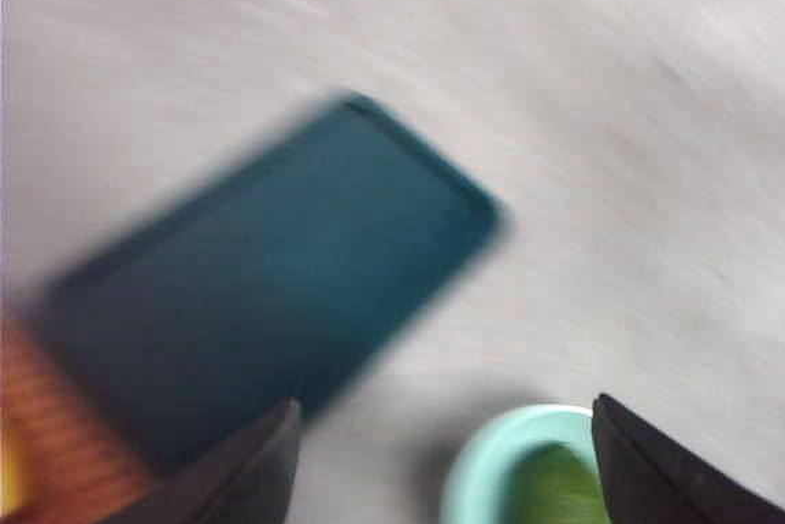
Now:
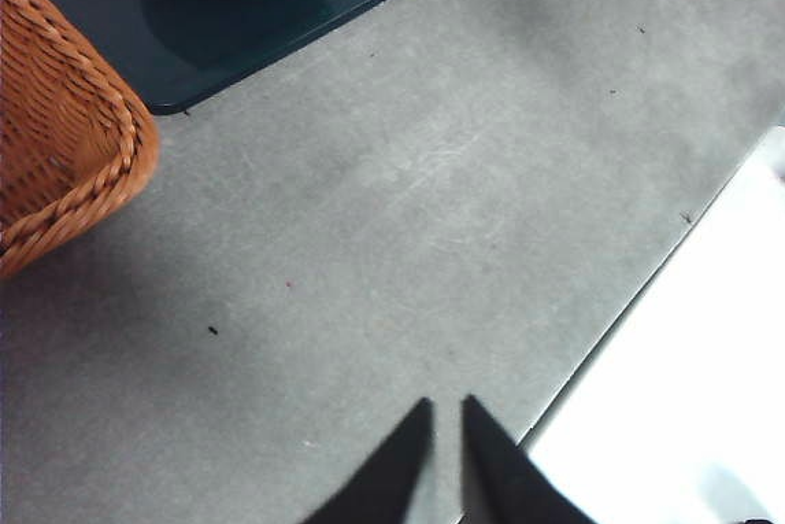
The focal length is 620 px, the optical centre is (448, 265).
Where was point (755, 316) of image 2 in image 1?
out of view
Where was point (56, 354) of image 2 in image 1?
out of view
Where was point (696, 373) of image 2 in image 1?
out of view
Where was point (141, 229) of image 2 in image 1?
out of view
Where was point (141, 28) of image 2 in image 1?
[192, 396]
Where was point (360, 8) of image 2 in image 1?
[409, 318]
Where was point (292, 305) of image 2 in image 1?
out of view
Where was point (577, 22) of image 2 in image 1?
[642, 277]
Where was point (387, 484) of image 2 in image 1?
on the gripper
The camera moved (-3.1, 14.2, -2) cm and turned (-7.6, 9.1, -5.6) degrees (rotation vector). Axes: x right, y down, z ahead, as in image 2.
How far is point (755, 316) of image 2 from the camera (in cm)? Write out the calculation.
In image 1: out of view, so can't triangulate
Estimated depth: about 43.2 cm
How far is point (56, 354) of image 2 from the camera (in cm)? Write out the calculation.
In image 1: out of view, so can't triangulate
Estimated depth: about 28.1 cm
